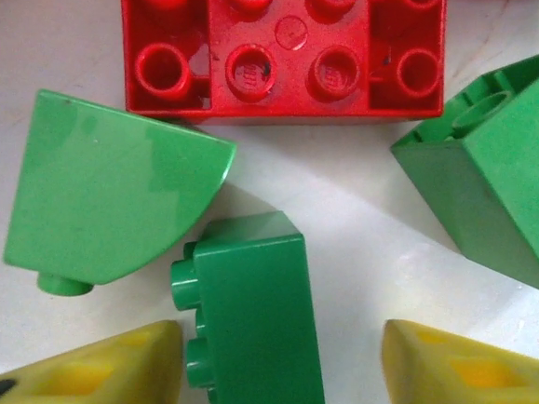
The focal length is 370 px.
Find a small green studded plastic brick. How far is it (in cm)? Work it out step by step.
Location: (252, 325)
Endpoints: (197, 332), (314, 317)
Apparent size = sqrt((314 - 197)^2 + (332 - 317)^2) = 118 px
True size: about 2.2 cm
Depth = focal length * true size / apparent size = 370 * 2.2 / 118 = 6.9 cm
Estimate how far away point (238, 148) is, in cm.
9.1
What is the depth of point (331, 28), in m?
0.070
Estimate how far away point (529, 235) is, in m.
0.068
